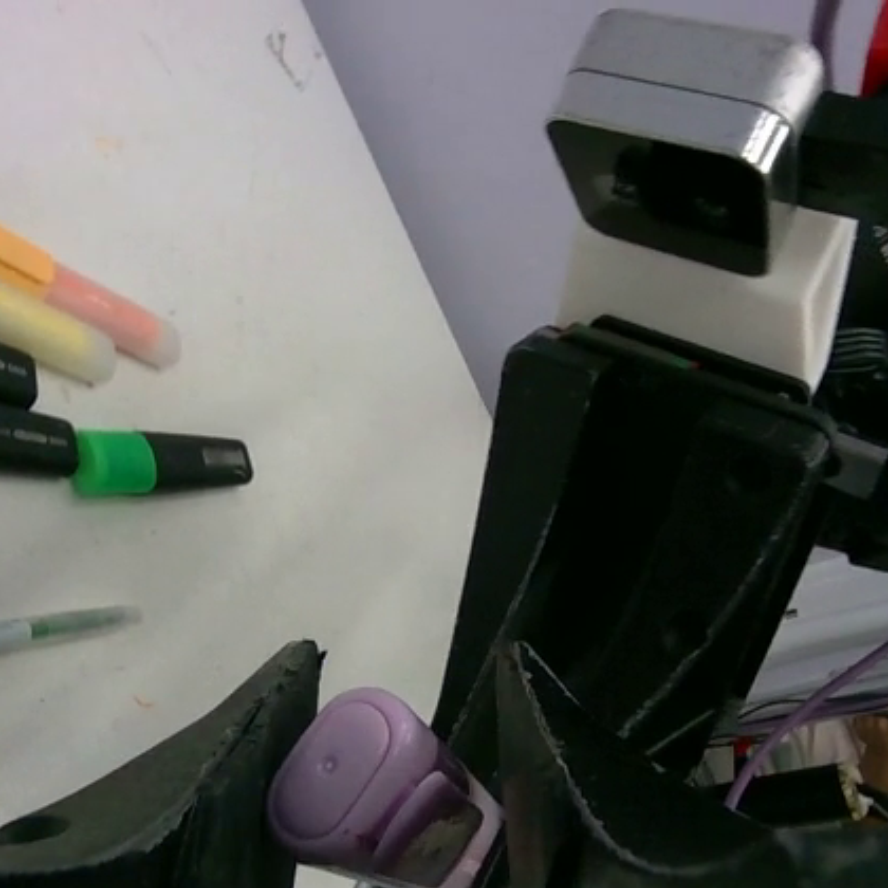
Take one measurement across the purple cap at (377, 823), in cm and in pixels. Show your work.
Physical span ≈ 2.1 cm
Opposite edges: (349, 877), (429, 725)
Span in pixels = sqrt((429 - 349)^2 + (877 - 725)^2) = 172 px
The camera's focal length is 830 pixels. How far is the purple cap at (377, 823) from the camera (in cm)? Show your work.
Distance from the camera = focal length * physical span / span in pixels = 830 * 2.1 / 172 = 10.1 cm
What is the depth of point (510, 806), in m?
0.115
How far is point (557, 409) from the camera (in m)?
0.168
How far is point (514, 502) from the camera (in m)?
0.175
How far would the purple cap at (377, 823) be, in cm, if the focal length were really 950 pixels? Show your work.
Distance from the camera = focal length * physical span / span in pixels = 950 * 2.1 / 172 = 11.6 cm
